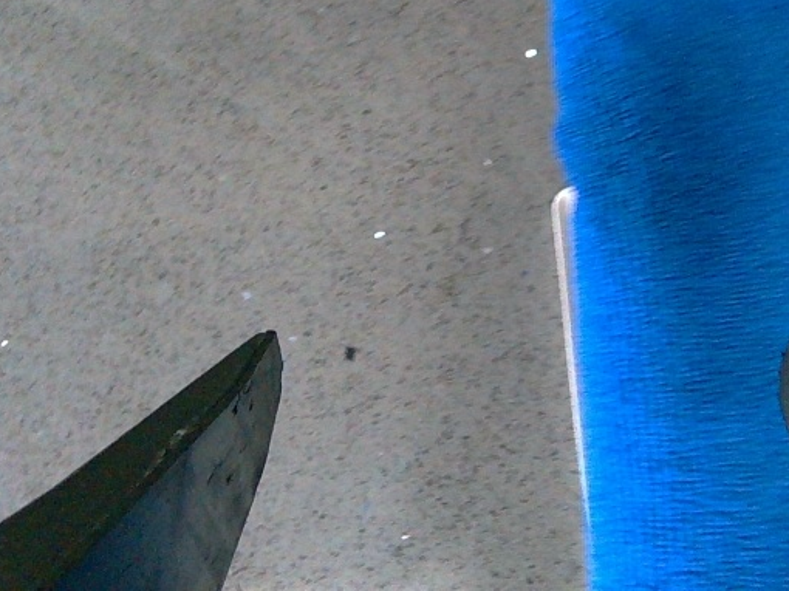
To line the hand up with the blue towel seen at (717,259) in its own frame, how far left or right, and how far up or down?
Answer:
Go 6.2 centimetres to the right and 2.5 centimetres down.
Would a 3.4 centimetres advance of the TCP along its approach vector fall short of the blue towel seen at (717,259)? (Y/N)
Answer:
Y
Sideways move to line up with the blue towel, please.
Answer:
Something like 6.2 centimetres to the right.
